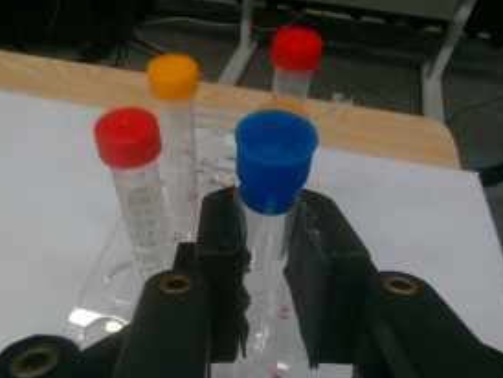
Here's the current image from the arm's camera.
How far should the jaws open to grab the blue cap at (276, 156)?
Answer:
12 millimeters
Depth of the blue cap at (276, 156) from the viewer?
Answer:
65 millimeters
